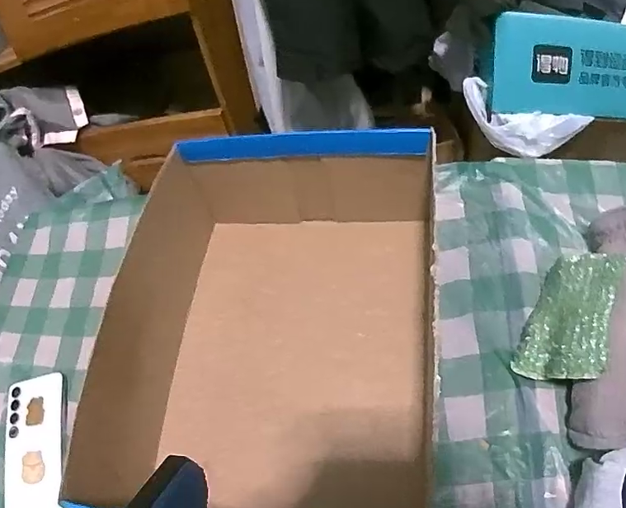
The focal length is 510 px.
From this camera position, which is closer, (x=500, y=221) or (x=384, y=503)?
(x=384, y=503)

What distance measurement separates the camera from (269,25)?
70.8cm

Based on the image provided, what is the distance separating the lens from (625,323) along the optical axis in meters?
0.308

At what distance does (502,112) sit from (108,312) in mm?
519

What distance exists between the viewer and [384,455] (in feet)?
1.133

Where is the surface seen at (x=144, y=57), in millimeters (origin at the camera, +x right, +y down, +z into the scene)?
(-439, -496, 1165)

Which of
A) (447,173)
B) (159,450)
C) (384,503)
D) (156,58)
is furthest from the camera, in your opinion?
(156,58)

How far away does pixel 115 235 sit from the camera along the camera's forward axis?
0.545 metres

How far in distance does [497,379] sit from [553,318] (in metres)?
0.063

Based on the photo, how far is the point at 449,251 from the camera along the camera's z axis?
440mm

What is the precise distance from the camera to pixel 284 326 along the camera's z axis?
0.430m

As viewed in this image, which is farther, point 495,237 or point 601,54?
point 601,54

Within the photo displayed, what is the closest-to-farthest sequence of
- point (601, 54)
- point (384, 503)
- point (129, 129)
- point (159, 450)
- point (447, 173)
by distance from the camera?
1. point (384, 503)
2. point (159, 450)
3. point (447, 173)
4. point (601, 54)
5. point (129, 129)

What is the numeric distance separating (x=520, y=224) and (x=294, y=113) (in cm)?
52.3

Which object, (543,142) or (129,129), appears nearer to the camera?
(543,142)

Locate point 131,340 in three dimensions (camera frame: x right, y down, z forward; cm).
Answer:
(-14.1, 6.2, 36.8)

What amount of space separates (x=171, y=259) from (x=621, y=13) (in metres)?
0.604

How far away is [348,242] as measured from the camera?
1.541 feet

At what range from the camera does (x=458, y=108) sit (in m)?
0.882

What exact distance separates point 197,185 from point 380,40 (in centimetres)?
34.8

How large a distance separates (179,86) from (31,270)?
74.7 cm

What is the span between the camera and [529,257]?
40.5cm

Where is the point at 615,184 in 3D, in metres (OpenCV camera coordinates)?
(0.298, -0.078, 0.439)
